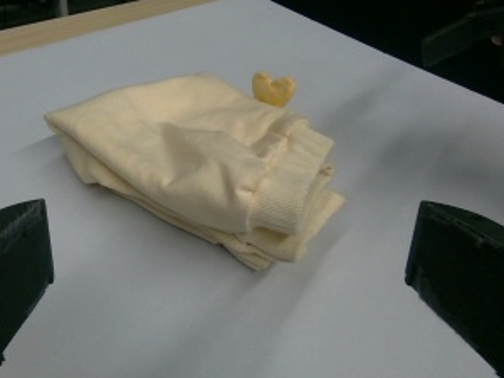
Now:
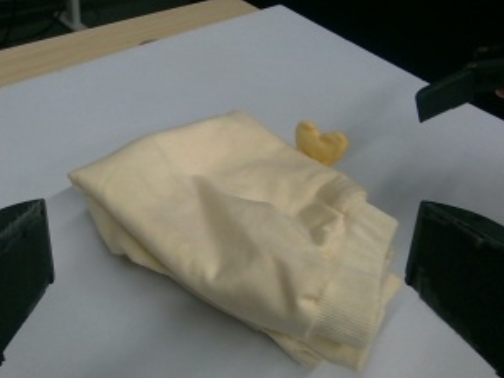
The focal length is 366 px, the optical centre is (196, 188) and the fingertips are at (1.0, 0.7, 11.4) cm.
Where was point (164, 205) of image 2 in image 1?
[129, 139]
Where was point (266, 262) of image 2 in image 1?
[211, 167]
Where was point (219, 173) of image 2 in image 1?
[182, 119]
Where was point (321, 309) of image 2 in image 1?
[257, 199]
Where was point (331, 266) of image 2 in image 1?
[270, 170]
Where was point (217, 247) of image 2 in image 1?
[174, 166]
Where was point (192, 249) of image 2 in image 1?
[151, 165]
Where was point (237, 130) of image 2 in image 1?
[201, 85]
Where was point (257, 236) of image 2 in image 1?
[206, 149]
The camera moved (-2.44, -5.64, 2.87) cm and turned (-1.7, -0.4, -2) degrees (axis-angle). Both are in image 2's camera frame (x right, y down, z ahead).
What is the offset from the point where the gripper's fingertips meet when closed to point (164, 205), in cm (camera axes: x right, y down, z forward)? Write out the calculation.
In image 1: (129, 139)
Lens distortion: small
With the camera's turn undone = (129, 139) rotated by (1.7, 0.4, 2) degrees = (133, 126)
Disparity in y = 126 - 205 = -79 px
Pixels from centre = 126 - 188 = -62 px
Depth = (focal length * move down - pixels from centre * move ahead) / disparity = (366 * (-5.64) - (-62) * 2.87) / (-79) = (-2064.24 - (-177.94)) / (-79) = -1886.3 / (-79) = 23.9 cm
Right of the camera = (x - centre x) * depth / focal length = (164 - 196) * 23.9 / 366 = -2.1 cm
Down from the camera = (y - centre y) * depth / focal length = (205 - 188) * 23.9 / 366 = 1.1 cm
Offset = (right, down, depth) - fingertips = (-2.1, 1.1, 23.9) - (1.0, 0.7, 11.4) = (-3.1, 0.4, 12.5) cm
Between the fingers? no
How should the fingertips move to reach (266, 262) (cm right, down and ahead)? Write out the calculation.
In image 1: (211, 167)
Lens distortion: small
With the camera's turn undone = (211, 167) rotated by (1.7, 0.4, 2) degrees = (215, 157)
Disparity in y = 157 - 262 = -105 px
Pixels from centre = 157 - 188 = -31 px
Depth = (focal length * move down - pixels from centre * move ahead) / disparity = (366 * (-5.64) - (-31) * 2.87) / (-105) = (-2064.24 - (-88.97)) / (-105) = -1975.27 / (-105) = 18.8 cm
Right of the camera = (x - centre x) * depth / focal length = (266 - 196) * 18.8 / 366 = 3.6 cm
Down from the camera = (y - centre y) * depth / focal length = (262 - 188) * 18.8 / 366 = 3.8 cm
Offset = (right, down, depth) - fingertips = (3.6, 3.8, 18.8) - (1.0, 0.7, 11.4) = (2.6, 3.1, 7.4) cm
Between the fingers? no
